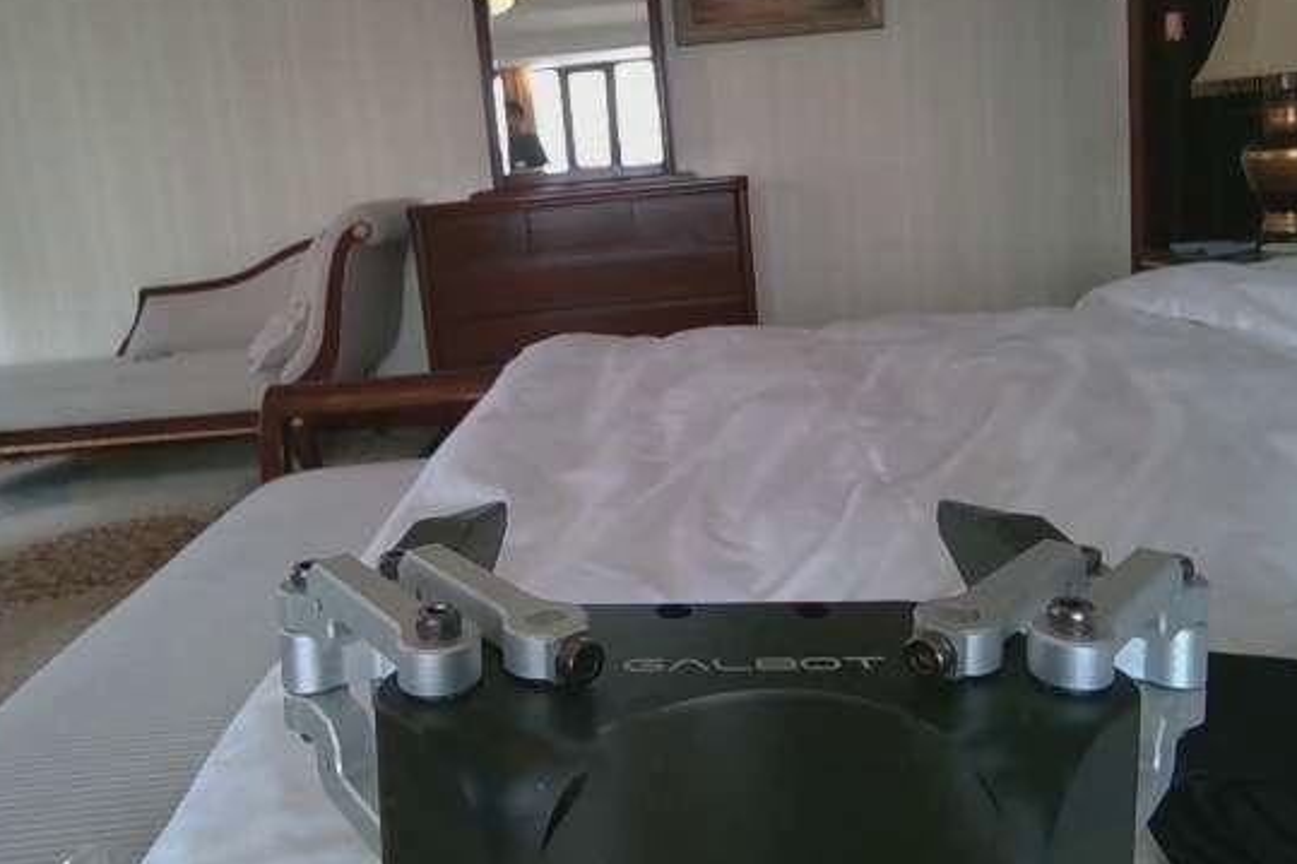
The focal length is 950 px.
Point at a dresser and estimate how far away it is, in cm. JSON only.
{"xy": [646, 256], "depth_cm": 327.5}
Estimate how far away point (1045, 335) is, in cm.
149.5
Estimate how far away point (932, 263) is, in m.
3.79
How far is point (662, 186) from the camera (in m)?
3.25
